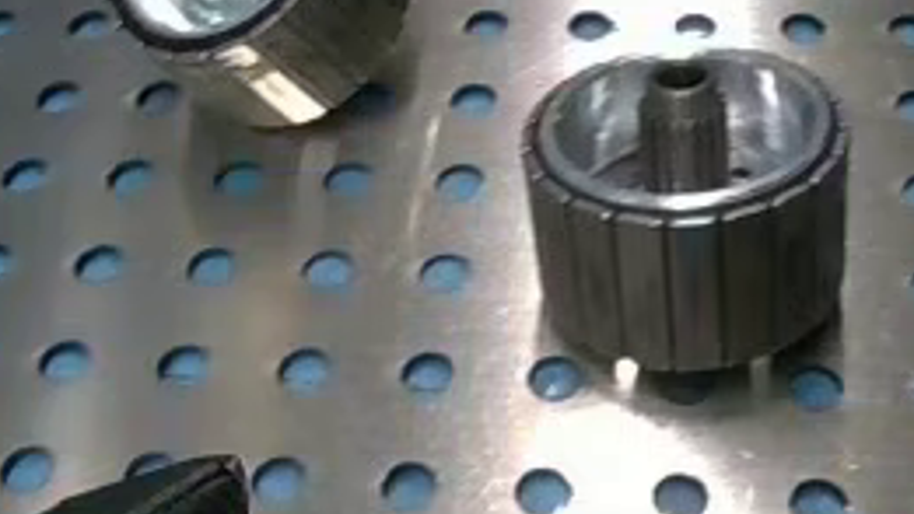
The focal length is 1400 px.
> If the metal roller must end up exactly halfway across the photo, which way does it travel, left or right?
Left.
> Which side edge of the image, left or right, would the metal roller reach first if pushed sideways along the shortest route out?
Right.
